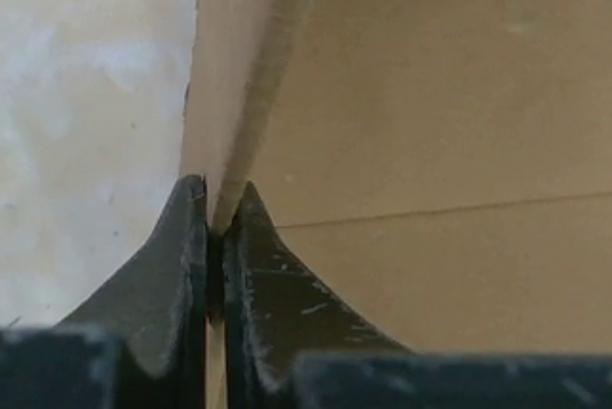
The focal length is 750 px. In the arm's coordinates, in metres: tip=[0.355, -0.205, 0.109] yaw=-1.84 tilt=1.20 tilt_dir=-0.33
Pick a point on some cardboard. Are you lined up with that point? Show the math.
Cardboard: pixel (506, 65)
Going straight down, the gripper lands at: (227, 201)
Offset right in the image ≈ 0.079 m
Offset up in the image ≈ 0.045 m
Image right, in the arm's axes = (cos(yaw), sin(yaw)) = (cos(-1.84), sin(-1.84)) = (-0.266, -0.964)
Image up, in the arm's axes = (-sin(yaw), cos(yaw)) = (0.964, -0.266)
Move = offset right × image right + offset up × image up = 0.079 × (-0.266, -0.964) + 0.045 × (0.964, -0.266) = (0.022, -0.088) m
Goal = tip + move = (0.355, -0.205) + (0.022, -0.088) = (0.377, -0.293) m
Length of the move = √(0.022² + (-0.088)²) = 0.091 m
Lined up (within 0.02 m)? 0.091 ≥ 0.02, so no
